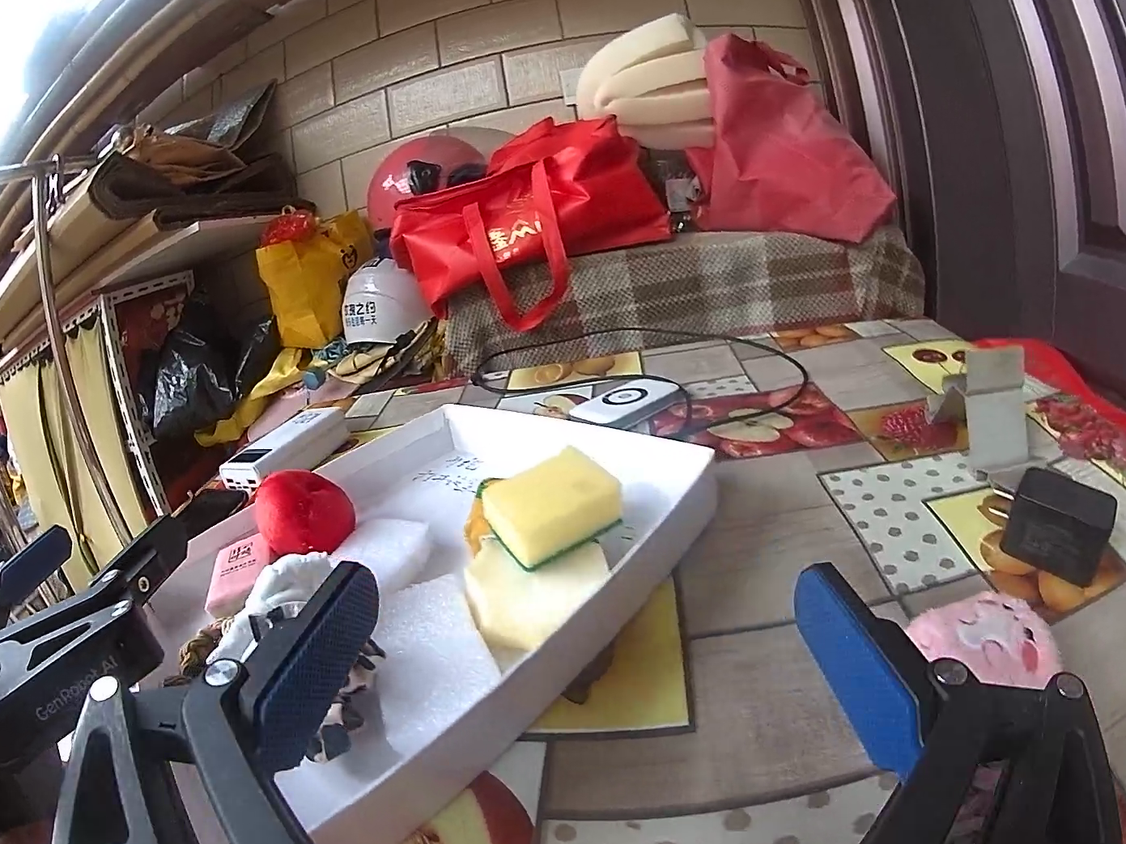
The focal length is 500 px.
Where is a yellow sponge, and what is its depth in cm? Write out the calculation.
Location: (567, 498)
Endpoints: (534, 466), (575, 544)
Apparent size = √((575 - 534)² + (544 - 466)²) = 88 px
Actual size ≈ 4.2 cm
Distance from the camera = focal length × actual size / apparent size = 500 × 4.2 / 88 = 23.9 cm
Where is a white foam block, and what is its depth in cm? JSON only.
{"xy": [391, 549], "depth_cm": 25.3}
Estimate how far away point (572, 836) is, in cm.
12.2
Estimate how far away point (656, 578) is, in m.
0.22
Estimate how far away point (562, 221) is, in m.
0.62
